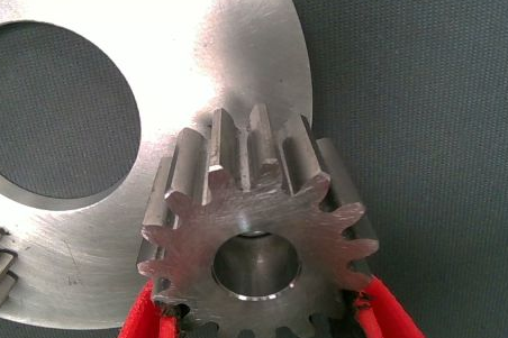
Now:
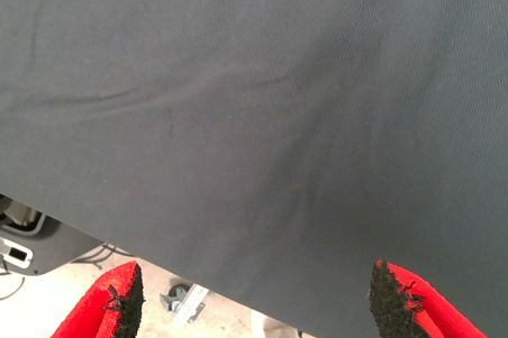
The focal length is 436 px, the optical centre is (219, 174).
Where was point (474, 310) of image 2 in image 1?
out of view
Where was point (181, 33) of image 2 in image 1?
out of view
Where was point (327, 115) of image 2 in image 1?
out of view
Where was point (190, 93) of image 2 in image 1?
out of view
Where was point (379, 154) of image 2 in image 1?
out of view
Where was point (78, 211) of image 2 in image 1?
out of view
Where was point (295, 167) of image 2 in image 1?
out of view
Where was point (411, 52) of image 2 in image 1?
out of view
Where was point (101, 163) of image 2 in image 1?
out of view
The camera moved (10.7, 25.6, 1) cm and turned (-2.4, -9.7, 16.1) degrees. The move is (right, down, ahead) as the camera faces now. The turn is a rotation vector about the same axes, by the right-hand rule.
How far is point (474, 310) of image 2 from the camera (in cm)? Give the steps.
Match in image 1: out of view, so can't triangulate
Depth ≈ 27.2 cm
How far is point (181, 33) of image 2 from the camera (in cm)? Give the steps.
Match in image 1: out of view, so can't triangulate
Depth ≈ 20.7 cm
